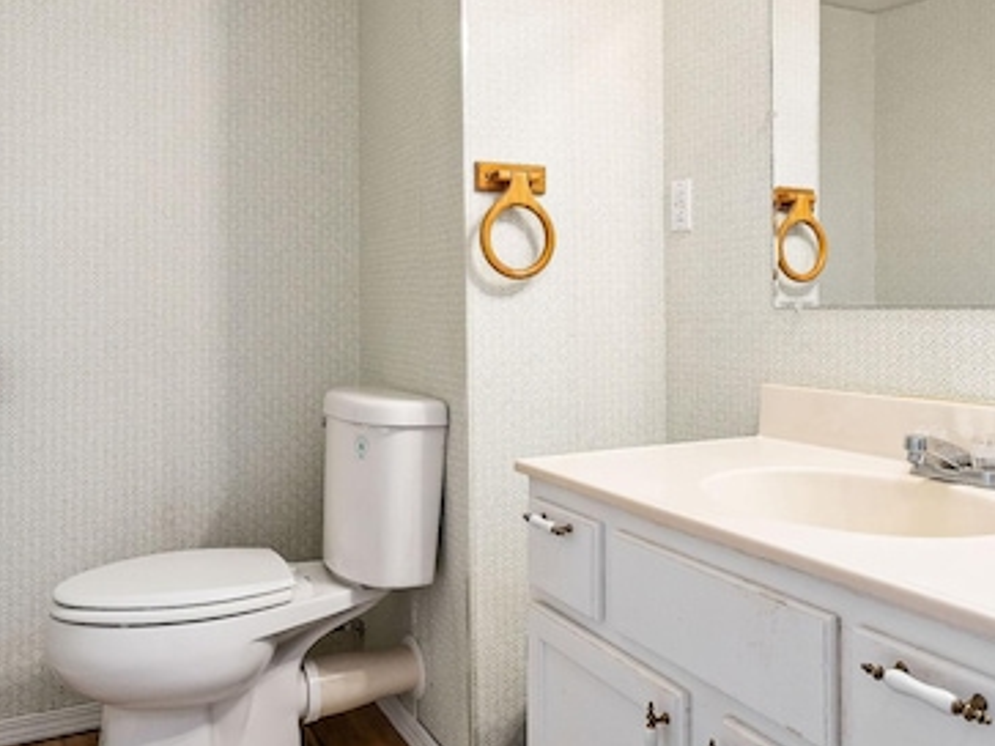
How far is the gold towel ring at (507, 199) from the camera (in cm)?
181.2
